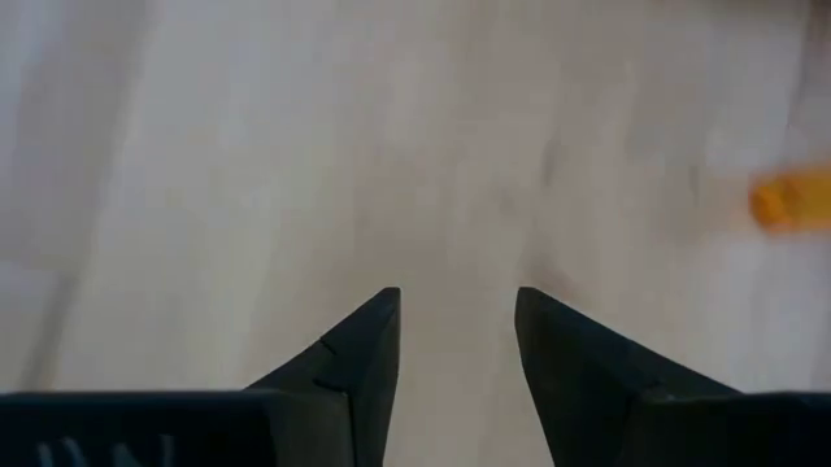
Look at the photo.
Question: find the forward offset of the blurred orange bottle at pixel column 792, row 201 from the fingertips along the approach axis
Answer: 0.125 meters.

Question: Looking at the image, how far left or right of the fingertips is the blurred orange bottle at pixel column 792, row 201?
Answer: 0.194 meters to the right.

